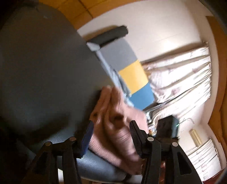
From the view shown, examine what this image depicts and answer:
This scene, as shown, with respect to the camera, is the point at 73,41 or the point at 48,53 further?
the point at 73,41

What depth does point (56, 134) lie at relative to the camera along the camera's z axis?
0.354 ft

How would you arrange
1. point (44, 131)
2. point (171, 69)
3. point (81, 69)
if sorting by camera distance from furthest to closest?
point (171, 69) → point (81, 69) → point (44, 131)

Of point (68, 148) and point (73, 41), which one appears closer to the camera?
point (68, 148)

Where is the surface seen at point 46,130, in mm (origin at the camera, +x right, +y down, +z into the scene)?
(-96, 47, 97)

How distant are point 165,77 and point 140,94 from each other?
0.55m

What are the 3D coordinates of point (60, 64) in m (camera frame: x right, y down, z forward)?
(-0.135, -0.090, 0.186)

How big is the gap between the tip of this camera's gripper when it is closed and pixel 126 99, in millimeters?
979

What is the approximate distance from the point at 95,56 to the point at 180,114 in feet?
7.21

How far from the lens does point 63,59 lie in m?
0.21

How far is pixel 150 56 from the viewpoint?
3.943 feet

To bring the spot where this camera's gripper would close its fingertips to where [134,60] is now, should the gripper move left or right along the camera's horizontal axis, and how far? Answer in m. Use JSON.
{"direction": "right", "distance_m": 0.301}

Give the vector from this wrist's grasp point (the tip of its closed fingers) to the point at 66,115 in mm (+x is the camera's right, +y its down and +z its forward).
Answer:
(-85, -4, 16)

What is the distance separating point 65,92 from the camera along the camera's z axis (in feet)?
0.56

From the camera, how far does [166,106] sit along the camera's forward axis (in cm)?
148.9

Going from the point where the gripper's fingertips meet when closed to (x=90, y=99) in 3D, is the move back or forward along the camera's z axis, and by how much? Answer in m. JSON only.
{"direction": "forward", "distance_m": 0.117}

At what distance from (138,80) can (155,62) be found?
0.45 meters

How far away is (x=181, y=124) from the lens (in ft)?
6.26

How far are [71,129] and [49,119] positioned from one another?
0.151 feet

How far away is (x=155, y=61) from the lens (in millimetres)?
1181

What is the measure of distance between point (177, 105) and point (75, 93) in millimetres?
1946

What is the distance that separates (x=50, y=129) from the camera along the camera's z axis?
10.3 cm

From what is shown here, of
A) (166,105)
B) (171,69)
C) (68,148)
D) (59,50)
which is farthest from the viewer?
(166,105)

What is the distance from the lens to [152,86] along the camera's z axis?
137.7 cm

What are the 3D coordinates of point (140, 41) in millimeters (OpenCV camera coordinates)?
(443, -885, 1082)

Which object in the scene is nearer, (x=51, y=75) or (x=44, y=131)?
(x=44, y=131)

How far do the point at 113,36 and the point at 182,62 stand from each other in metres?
1.24
